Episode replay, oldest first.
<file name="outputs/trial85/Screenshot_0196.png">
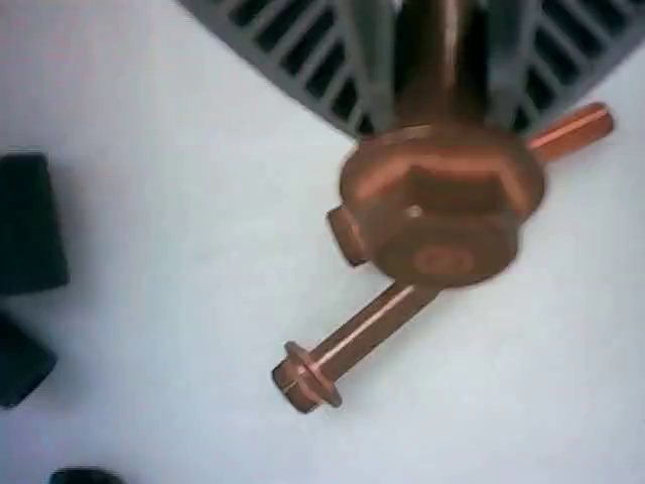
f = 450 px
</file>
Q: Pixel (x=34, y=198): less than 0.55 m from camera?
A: Yes.
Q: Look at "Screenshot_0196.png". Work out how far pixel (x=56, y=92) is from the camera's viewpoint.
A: Somewhere near 0.268 m.
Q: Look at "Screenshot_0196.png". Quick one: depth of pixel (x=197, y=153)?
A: Approximately 0.265 m.
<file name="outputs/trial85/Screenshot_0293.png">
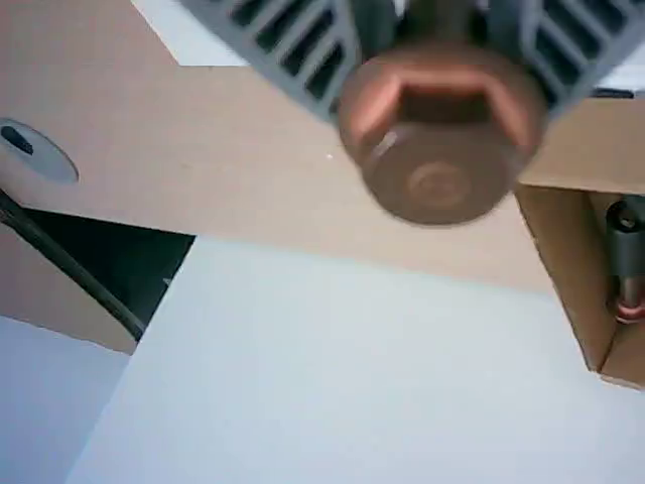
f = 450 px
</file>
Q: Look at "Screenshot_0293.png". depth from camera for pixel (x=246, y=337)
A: 0.417 m.
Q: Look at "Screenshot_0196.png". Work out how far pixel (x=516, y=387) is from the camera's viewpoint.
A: I'd estimate 0.248 m.
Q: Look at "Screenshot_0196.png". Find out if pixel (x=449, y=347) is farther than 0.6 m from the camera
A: No.
